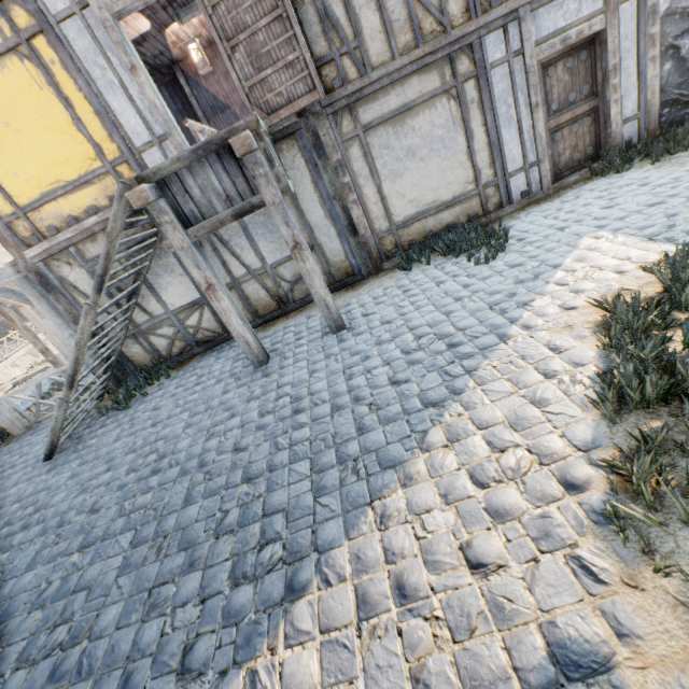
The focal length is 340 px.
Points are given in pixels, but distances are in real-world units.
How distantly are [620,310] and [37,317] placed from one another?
12739 millimetres

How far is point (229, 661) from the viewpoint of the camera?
2.18 m

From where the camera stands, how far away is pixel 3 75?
5.11 metres

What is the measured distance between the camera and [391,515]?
2555 mm

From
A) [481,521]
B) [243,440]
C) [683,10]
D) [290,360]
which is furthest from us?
[683,10]

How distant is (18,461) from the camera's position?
658 cm

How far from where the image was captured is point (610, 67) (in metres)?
5.86

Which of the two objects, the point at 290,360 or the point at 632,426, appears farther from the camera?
the point at 290,360

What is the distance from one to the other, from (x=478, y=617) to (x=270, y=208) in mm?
4572

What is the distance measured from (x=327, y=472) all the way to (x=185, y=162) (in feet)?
13.2

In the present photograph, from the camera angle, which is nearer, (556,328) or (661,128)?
(556,328)

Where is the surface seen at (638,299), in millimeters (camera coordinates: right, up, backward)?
(2464, 374, -2883)

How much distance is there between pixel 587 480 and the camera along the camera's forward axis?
86.7 inches

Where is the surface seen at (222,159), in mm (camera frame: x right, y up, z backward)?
(-1535, 2320, -4328)

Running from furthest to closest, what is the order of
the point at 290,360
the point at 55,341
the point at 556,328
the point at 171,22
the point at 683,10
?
the point at 55,341 → the point at 171,22 → the point at 683,10 → the point at 290,360 → the point at 556,328

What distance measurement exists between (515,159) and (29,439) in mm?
11354

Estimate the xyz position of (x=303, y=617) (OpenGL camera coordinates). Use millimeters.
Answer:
(-267, -1759, -2221)

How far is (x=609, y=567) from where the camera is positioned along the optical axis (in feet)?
5.93

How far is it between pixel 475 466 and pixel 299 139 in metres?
5.72

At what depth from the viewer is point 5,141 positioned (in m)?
5.46

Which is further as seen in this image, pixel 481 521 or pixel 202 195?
pixel 202 195

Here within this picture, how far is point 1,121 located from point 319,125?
4920 millimetres

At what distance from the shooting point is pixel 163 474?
13.9 ft
